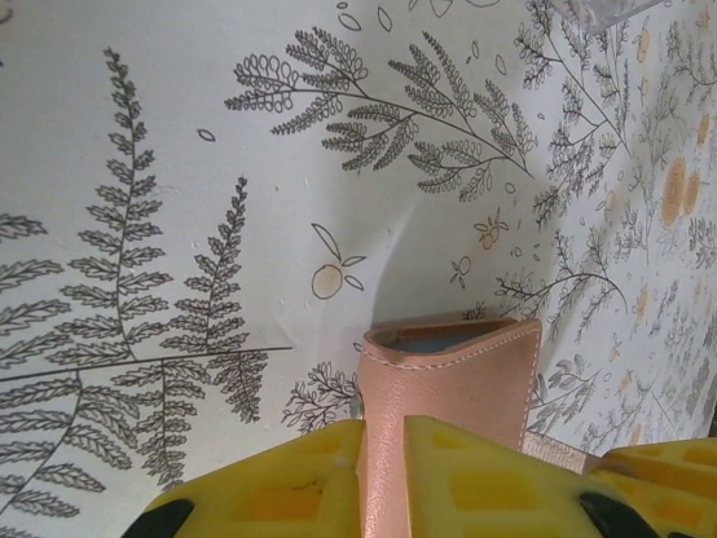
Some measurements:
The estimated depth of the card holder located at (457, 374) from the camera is 117mm.
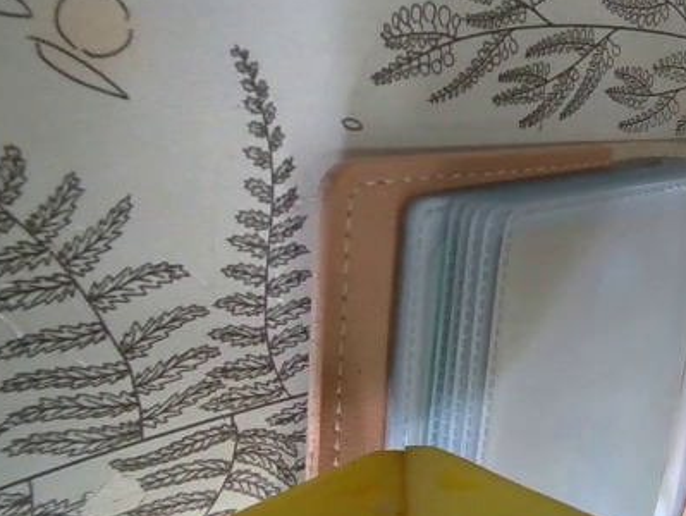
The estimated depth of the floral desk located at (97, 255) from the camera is 78mm.
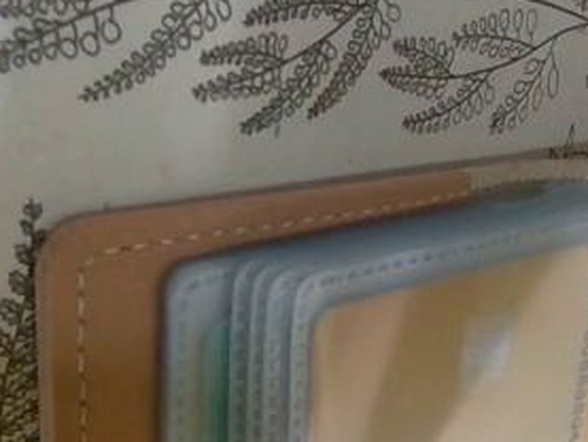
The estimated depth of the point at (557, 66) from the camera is 124mm.
